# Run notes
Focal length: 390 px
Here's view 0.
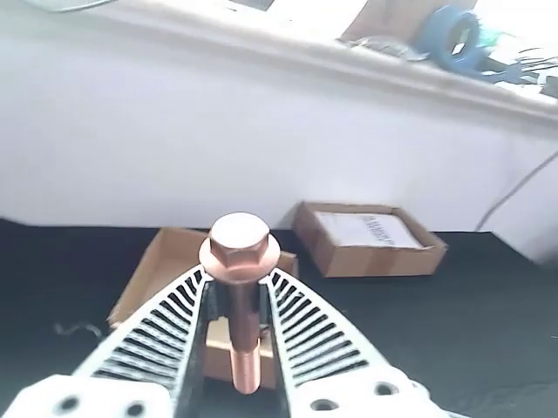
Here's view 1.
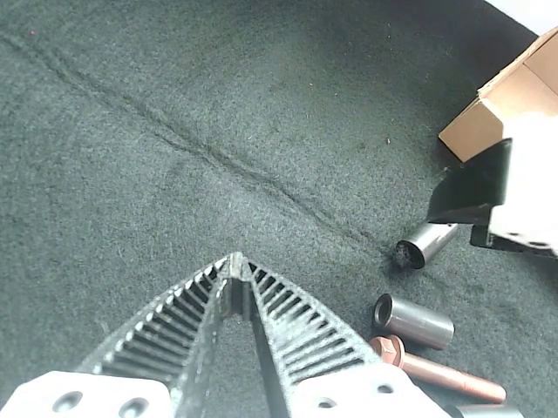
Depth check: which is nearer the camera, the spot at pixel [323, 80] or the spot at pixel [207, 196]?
the spot at pixel [207, 196]
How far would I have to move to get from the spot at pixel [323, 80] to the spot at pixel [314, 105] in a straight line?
about 33 mm
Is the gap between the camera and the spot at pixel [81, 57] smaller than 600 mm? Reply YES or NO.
YES
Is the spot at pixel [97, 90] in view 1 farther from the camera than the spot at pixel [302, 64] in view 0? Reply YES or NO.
NO
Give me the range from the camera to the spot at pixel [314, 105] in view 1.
about 327 mm
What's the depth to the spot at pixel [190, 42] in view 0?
about 530 mm
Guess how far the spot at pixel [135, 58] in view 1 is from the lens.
about 303 mm
